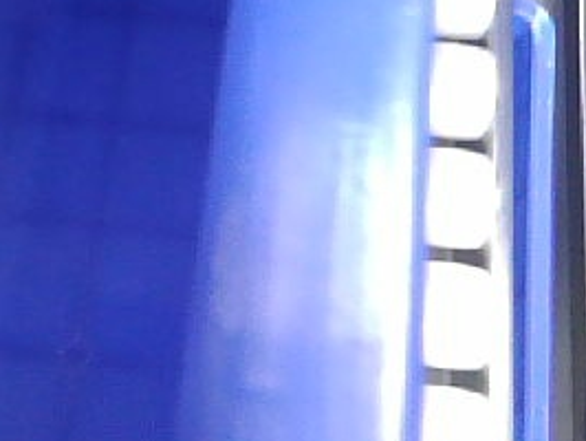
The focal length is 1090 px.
Operator: What's the extra depth of the rollers located at (465,31) beyond the point at (254,197) in cm?
Robot: 22.9 centimetres.
Operator: is the point at (197,316) nearer to camera compared to the point at (501,422)
(Y/N)
Robot: Y.
Operator: The point at (421,243): less than 30 centimetres from camera? (Y/N)
Robot: Y.
